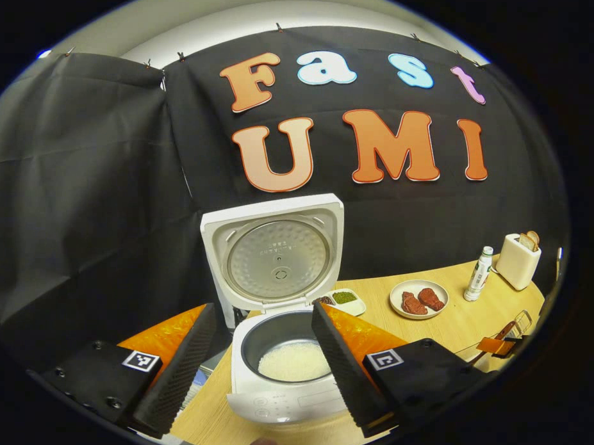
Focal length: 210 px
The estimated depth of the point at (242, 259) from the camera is 0.346m.
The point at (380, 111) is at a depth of 0.594m.
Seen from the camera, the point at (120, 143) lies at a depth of 0.478m.
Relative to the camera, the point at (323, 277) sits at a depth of 0.406m.
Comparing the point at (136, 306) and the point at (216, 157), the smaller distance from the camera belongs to the point at (136, 306).
